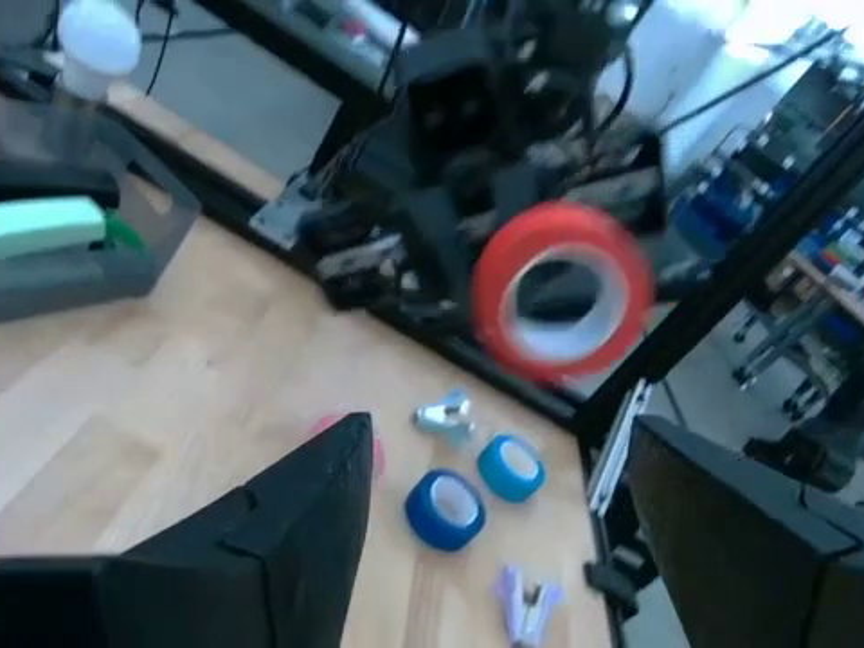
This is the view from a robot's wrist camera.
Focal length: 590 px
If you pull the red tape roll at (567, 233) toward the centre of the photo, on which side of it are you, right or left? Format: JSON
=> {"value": "left"}
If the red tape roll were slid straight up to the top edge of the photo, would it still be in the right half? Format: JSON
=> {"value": "yes"}
